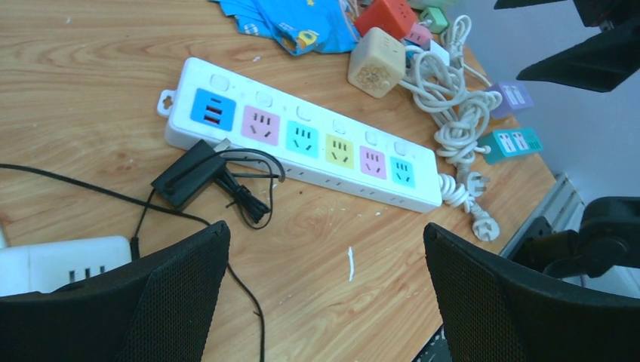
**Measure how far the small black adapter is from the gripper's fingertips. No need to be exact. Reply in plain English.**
The gap from the gripper tips to the small black adapter is around 0.13 meters.

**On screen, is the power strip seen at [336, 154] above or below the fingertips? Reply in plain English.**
In the image, the power strip seen at [336, 154] is above the fingertips.

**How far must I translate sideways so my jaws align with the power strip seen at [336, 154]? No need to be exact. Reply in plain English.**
Lining my fingers up with the power strip seen at [336, 154] takes a sideways move of 0.01 meters right.

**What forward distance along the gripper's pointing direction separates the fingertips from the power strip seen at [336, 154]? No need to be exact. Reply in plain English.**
Only counting the approach direction, the power strip seen at [336, 154] is forward of the fingertip plane by 0.15 meters.

